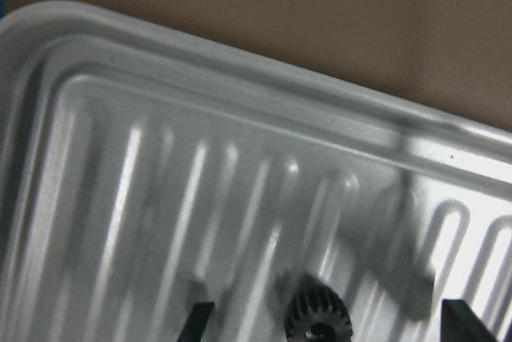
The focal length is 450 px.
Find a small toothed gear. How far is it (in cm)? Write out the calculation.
Location: (318, 325)
Edges: (286, 333), (347, 315)
Apparent size = sqrt((347 - 286)**2 + (333 - 315)**2) = 64 px
Physical size ~ 2.0 cm
Depth = focal length * physical size / apparent size = 450 * 2.0 / 64 = 14.1 cm
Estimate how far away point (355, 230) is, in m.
0.146
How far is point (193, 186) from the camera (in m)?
0.140
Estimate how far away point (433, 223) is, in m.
0.148
